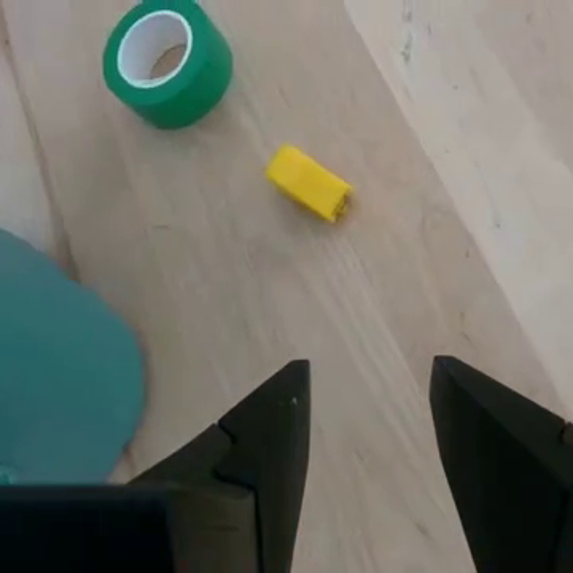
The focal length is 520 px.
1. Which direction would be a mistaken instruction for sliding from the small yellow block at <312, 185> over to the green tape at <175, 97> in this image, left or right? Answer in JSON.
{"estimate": "right"}
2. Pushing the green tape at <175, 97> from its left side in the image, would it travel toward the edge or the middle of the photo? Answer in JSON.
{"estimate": "the middle"}
